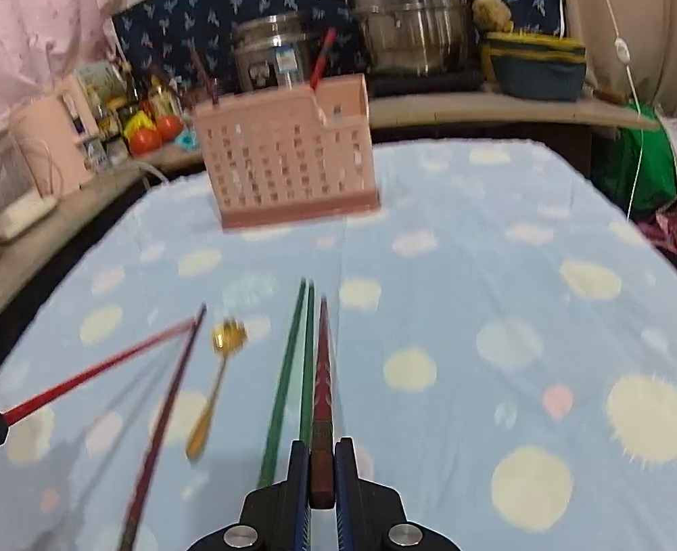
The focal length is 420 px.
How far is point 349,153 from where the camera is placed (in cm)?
43.0

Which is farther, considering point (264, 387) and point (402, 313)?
point (402, 313)

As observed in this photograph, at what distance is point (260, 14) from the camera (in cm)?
114.8

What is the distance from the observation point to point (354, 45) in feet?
3.951

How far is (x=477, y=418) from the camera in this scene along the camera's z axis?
8.53 inches

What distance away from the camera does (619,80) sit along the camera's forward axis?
952mm

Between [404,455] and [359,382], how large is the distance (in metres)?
0.061

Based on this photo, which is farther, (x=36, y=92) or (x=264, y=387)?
(x=36, y=92)

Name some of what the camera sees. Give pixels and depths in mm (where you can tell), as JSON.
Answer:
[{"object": "pink perforated utensil holder", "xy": [287, 167], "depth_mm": 436}, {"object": "dark red chopstick", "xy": [159, 431], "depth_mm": 245}, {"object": "dark maroon chopstick", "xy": [321, 370]}, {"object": "pink appliance", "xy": [44, 147], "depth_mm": 696}]

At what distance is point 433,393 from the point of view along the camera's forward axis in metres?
0.238

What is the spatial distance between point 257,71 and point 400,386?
0.987 m

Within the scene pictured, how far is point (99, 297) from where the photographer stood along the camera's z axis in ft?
1.349

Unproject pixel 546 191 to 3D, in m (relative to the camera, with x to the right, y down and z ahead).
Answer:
(0.242, -0.107, 0.446)

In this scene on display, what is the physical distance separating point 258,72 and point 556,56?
0.710 metres

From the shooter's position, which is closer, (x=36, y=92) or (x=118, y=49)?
(x=36, y=92)

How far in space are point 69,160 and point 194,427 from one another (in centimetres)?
79.1

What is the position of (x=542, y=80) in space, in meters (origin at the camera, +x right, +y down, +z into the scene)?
(0.427, -0.433, 0.748)

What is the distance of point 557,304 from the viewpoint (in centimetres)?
28.3
